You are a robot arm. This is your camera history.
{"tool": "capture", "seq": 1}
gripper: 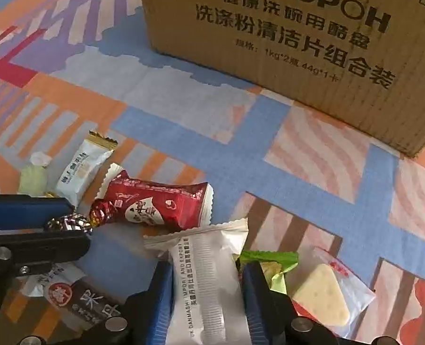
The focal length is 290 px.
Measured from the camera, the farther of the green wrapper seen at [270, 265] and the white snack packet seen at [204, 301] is the green wrapper.
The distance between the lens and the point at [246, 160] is 7.0 inches.
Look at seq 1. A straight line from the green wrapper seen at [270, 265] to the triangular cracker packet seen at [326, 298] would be 1.3 inches long.
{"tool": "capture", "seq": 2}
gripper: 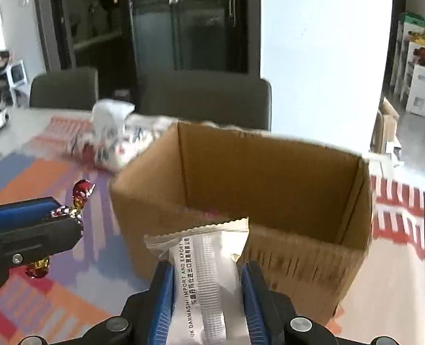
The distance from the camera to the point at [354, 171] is 11.8 inches.
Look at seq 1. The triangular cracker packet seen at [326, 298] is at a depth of 4.9 inches.
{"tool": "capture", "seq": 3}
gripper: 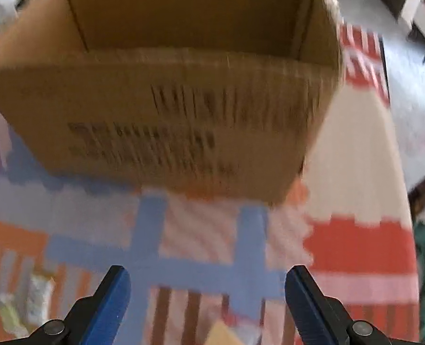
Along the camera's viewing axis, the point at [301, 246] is 9.1 inches out.
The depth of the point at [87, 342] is 2.6 inches.
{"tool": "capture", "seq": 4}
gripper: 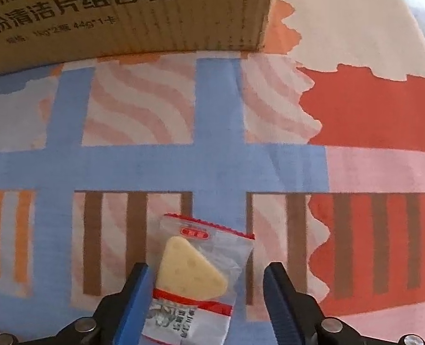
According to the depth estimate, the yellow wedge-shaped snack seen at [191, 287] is 4.6 inches from the camera.
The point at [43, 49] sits 5.7 inches from the camera.
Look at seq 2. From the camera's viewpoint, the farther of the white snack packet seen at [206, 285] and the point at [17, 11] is the point at [17, 11].
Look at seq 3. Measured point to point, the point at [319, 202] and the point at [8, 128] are 14.6 inches apart.
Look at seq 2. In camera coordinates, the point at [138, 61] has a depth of 66.9 inches.
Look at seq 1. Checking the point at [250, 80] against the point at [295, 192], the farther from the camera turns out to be the point at [250, 80].
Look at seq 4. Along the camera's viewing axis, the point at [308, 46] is 6.3 inches out.
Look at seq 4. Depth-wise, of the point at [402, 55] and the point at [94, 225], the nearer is the point at [94, 225].
